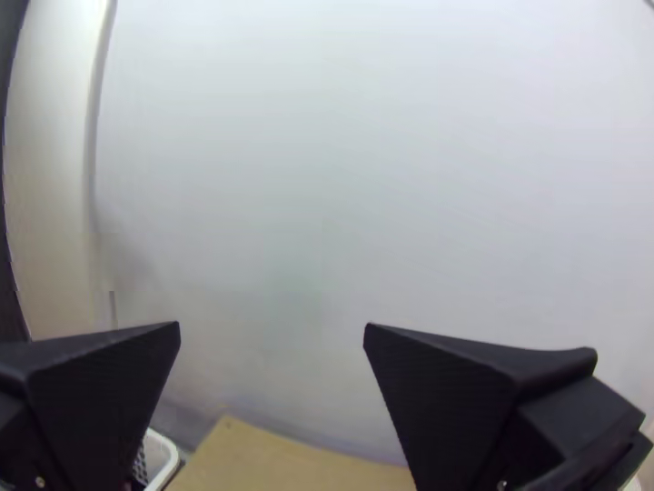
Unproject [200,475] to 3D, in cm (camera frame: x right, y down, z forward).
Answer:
(-21.3, 43.1, 43.0)

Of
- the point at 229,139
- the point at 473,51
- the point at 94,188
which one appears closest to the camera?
the point at 473,51

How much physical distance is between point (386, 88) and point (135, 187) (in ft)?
1.678

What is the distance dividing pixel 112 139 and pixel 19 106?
1.555ft

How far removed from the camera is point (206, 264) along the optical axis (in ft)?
1.873

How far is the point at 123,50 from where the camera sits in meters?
0.463

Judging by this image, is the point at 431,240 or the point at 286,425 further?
the point at 286,425

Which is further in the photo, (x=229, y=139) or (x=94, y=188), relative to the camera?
(x=94, y=188)

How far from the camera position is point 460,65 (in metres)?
0.403

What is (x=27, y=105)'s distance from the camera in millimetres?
508

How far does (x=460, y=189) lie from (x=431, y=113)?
127 mm

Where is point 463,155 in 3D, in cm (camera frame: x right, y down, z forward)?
(22.3, -14.1, 45.3)

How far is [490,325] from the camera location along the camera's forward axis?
52.2 centimetres

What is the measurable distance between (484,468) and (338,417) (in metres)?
0.677

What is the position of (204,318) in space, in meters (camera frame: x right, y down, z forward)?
(-0.253, 0.155, 0.610)

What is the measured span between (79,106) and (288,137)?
504 millimetres

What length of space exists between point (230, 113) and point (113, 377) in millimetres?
511

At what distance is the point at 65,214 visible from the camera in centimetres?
57.8

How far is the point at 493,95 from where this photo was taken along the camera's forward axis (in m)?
0.408

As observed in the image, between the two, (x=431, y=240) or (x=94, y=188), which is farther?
(x=94, y=188)

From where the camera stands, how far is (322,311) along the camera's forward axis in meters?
0.569

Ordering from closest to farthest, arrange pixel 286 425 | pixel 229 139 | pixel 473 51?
pixel 473 51
pixel 229 139
pixel 286 425

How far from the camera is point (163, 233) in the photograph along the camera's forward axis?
0.566 m
